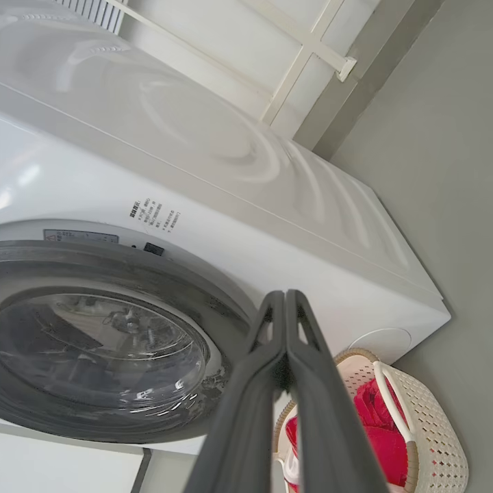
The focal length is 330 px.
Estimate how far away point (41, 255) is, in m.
0.32
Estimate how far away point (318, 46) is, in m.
1.08
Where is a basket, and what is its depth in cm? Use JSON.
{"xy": [437, 459], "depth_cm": 40.3}
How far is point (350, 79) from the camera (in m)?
1.09
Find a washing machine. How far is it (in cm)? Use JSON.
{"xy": [81, 214], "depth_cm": 36.1}
